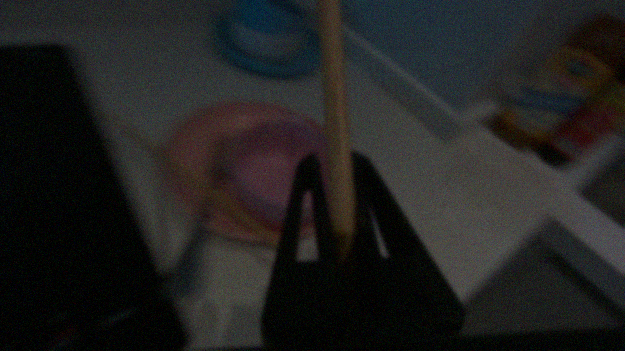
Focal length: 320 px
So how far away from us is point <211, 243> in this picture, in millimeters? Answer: Roughly 289 millimetres.
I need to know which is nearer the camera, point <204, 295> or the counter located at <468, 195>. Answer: The nearer one is point <204, 295>.
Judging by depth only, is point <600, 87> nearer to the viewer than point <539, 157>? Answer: Yes
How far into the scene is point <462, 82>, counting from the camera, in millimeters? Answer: It's roughly 444 millimetres from the lens.
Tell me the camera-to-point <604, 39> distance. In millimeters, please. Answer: Roughly 394 millimetres from the viewpoint.
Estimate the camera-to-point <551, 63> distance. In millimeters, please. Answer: It's roughly 433 millimetres from the lens.
